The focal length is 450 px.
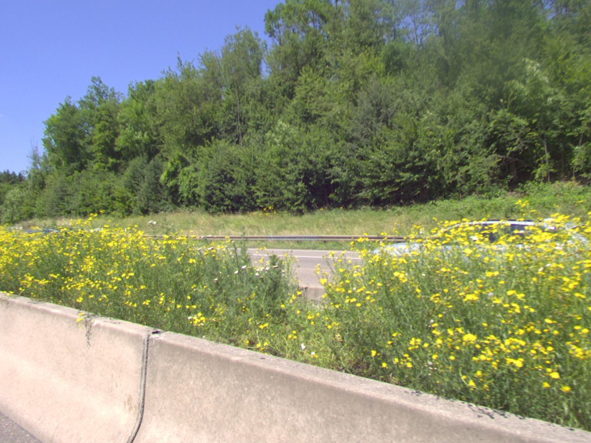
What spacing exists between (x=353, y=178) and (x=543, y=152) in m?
12.1

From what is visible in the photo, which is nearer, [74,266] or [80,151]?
[74,266]

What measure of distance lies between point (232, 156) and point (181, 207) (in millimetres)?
8798

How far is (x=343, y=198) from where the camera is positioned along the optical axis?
33.5 meters

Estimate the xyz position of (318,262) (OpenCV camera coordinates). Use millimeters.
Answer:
(895, 1547, 17764)

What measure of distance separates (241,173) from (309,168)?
8.25 meters

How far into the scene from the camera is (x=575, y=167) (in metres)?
28.2

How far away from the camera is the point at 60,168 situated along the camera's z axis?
69.0 meters

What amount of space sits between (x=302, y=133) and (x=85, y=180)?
121 feet

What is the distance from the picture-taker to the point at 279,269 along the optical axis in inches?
162

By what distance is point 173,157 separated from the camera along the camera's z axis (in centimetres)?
4827

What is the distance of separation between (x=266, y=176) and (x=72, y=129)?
44.6 m

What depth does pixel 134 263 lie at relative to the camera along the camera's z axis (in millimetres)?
4257

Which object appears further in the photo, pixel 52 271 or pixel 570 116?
pixel 570 116

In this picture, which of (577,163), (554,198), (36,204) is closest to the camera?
(554,198)

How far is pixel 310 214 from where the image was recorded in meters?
35.4

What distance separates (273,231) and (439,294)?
24.3 m

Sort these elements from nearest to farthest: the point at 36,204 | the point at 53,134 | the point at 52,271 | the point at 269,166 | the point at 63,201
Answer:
1. the point at 52,271
2. the point at 269,166
3. the point at 63,201
4. the point at 36,204
5. the point at 53,134

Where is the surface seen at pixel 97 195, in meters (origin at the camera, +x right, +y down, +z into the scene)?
(-24.84, -3.16, 55.85)

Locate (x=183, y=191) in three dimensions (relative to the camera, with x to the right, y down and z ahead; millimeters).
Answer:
(-11312, -2918, 45404)

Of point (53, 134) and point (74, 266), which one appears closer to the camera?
point (74, 266)

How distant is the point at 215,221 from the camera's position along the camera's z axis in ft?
130

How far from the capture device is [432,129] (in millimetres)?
29478
